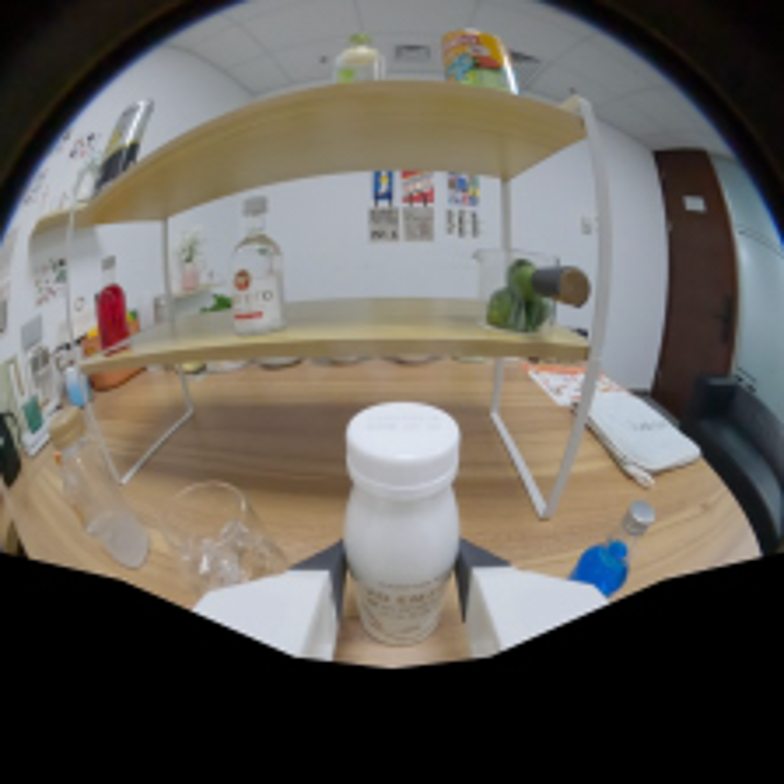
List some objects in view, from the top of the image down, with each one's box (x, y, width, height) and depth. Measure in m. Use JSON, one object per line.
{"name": "clear glass cup", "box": [472, 248, 88, 84], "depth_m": 0.181}
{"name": "white canvas bag", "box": [588, 392, 112, 94], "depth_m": 0.309}
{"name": "clear glass cup", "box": [161, 483, 129, 112], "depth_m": 0.177}
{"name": "blue liquid bottle", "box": [570, 500, 84, 95], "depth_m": 0.124}

